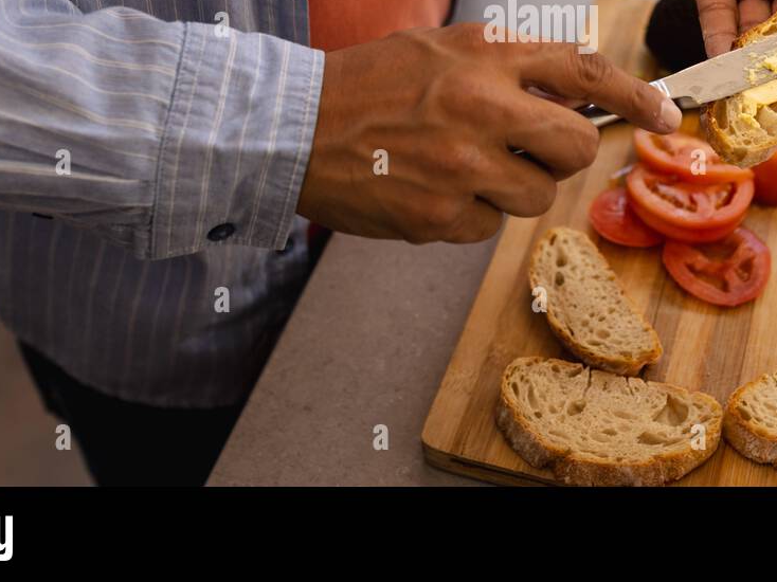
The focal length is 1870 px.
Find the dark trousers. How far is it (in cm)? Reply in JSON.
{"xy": [132, 432], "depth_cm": 121.8}
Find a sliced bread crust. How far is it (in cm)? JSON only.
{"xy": [604, 422], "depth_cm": 102.2}
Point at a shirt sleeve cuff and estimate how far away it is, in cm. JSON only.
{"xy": [234, 142], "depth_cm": 89.6}
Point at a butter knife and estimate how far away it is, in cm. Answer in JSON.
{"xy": [746, 65], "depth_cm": 105.1}
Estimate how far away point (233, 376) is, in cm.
115.2
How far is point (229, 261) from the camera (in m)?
1.101
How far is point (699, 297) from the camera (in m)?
1.083
